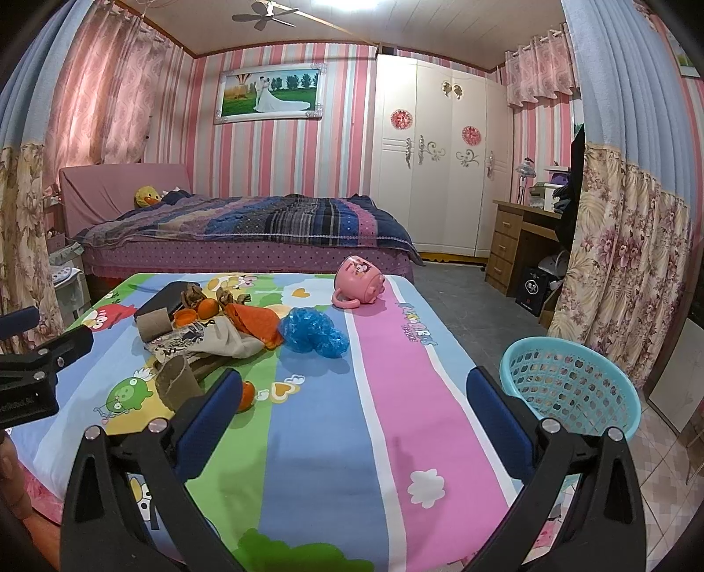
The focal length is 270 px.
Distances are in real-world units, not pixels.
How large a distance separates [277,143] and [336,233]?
2.247m

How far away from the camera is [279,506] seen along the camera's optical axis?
6.01 inches

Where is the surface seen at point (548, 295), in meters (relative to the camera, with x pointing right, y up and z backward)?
(1.374, -0.050, -1.553)

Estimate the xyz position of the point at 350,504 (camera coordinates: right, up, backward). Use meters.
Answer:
(-0.002, -0.168, -0.162)

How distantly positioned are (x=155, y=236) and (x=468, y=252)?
9.116ft

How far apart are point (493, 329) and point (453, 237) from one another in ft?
4.799

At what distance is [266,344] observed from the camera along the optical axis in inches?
13.27

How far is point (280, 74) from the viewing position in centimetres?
237.4

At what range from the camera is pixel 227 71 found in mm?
2266

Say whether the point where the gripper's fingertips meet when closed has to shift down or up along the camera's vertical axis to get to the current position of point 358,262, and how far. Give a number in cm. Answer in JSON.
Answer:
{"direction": "up", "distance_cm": 8.4}

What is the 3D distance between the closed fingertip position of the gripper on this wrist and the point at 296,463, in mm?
141

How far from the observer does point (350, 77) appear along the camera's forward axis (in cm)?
246.8

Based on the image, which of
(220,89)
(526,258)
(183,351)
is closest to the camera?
(183,351)

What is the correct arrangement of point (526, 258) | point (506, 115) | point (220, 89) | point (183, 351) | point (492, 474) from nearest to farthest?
point (492, 474) → point (183, 351) → point (526, 258) → point (506, 115) → point (220, 89)

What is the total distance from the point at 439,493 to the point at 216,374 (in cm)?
27.0

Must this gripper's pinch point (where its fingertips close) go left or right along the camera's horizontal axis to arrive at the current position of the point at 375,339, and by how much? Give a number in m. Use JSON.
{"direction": "right", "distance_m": 0.031}

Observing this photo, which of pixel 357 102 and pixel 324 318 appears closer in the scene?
pixel 324 318

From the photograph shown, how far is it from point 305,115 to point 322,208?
6.358ft

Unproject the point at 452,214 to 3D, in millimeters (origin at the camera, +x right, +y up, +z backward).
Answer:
(1020, 763, -2565)

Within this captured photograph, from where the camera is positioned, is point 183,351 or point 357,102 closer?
point 183,351

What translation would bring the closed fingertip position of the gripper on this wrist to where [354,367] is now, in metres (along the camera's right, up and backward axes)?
(0.001, -0.061, -0.200)

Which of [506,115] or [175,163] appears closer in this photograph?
[506,115]

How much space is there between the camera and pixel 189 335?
32.7 centimetres

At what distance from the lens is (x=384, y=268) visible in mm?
1242

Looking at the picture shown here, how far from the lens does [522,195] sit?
2113 mm

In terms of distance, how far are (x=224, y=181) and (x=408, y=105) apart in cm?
225.2

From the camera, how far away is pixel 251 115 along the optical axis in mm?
2557
